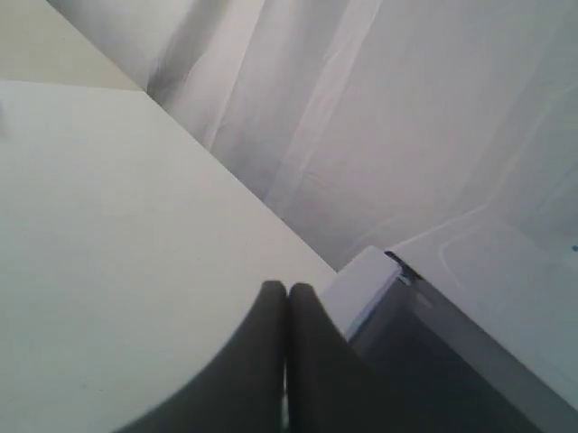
What depth does the camera see the pale curtain located at [379, 118] at, in cm?
75.7 cm

For this image, determine the depth of point [151, 80]. I need it in cm.
102.8 cm

Is distance camera to point [32, 350] smaller than 70 cm?
yes

Can you tell how far point [561, 208] is from the camera, in cm?
62.6 cm

